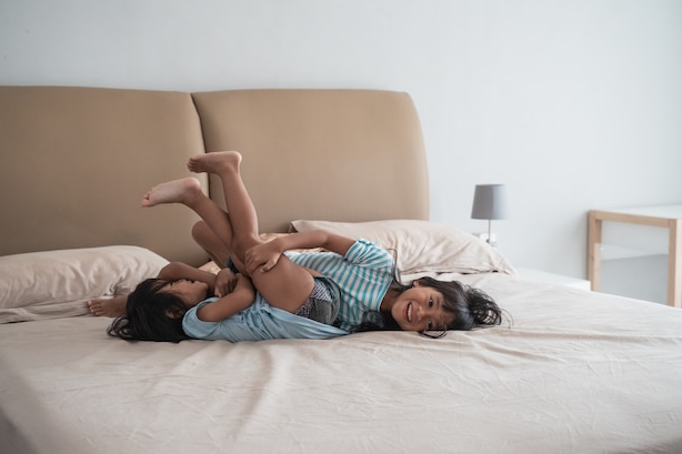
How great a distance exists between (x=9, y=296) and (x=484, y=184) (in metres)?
2.08

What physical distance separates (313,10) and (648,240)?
1.95 meters

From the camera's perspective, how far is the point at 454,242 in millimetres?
2848

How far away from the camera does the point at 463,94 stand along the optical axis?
3596mm

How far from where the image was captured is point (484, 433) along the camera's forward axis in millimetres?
1219

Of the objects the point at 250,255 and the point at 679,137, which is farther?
the point at 679,137

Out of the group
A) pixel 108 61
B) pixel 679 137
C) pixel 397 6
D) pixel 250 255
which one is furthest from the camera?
pixel 679 137

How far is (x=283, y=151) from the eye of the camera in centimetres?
300

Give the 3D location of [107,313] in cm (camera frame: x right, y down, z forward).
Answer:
(-69, 26, 220)

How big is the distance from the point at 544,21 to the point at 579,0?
0.26 m

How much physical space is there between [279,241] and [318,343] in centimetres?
30

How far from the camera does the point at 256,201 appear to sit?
116 inches

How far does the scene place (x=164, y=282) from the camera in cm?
198

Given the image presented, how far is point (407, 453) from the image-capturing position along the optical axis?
1.15 meters

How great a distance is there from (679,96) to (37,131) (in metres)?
3.42

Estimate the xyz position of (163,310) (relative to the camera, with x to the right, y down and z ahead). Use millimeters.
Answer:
(-456, 215, 1913)

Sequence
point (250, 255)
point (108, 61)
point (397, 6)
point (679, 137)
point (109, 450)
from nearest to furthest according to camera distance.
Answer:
point (109, 450) → point (250, 255) → point (108, 61) → point (397, 6) → point (679, 137)

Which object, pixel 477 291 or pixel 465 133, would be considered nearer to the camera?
pixel 477 291

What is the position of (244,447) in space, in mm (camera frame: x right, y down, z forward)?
(-150, 344, 1157)

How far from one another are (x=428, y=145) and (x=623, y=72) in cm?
131

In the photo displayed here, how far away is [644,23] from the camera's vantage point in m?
4.07

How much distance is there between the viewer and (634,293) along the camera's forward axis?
13.8ft

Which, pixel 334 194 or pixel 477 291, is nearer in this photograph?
pixel 477 291
